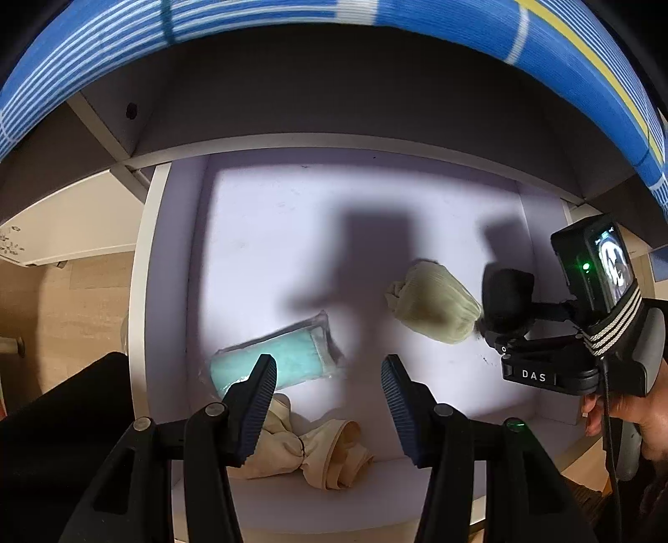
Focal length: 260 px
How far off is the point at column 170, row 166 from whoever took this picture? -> about 15.4 cm
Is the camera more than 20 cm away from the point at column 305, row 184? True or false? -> true
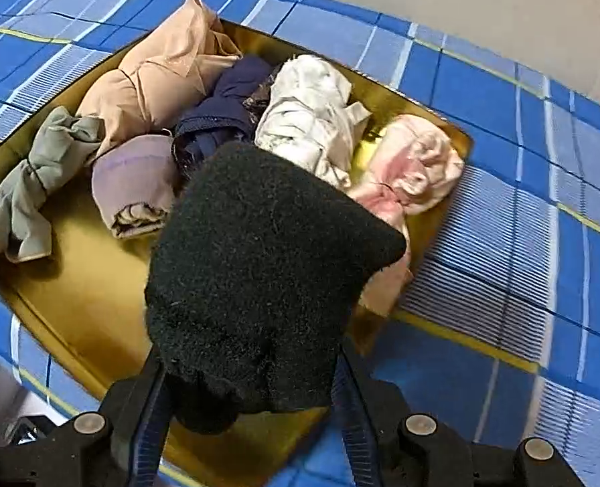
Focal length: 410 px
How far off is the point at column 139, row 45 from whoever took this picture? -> about 28.3 cm
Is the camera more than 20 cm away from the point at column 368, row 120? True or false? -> true
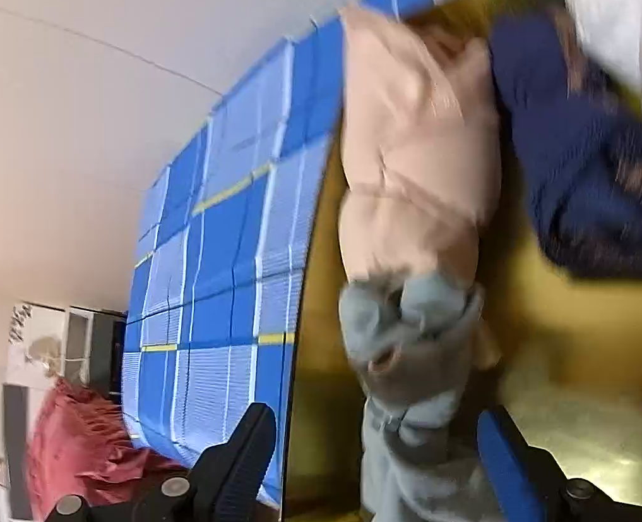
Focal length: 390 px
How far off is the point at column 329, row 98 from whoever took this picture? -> about 30.7 cm
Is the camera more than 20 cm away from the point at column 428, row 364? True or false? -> false
